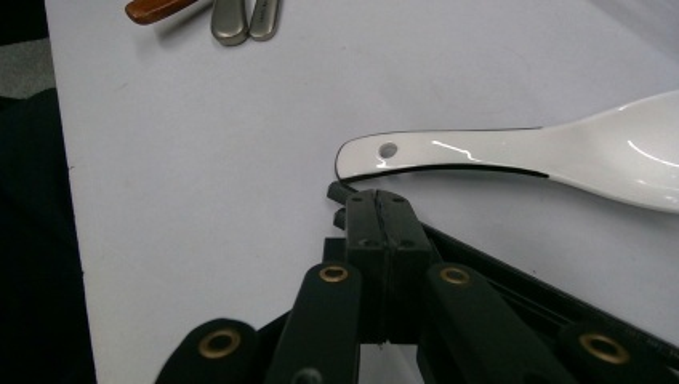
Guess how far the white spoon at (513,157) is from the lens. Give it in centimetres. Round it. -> Estimated at 11 centimetres.
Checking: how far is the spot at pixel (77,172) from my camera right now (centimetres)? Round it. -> It's 15 centimetres away.
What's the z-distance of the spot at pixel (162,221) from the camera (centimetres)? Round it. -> About 13 centimetres from the camera.
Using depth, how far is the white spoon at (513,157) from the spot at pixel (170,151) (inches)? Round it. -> My estimate is 5 inches.
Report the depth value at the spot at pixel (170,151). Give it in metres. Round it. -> Depth: 0.14 metres.
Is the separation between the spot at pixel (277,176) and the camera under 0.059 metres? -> no
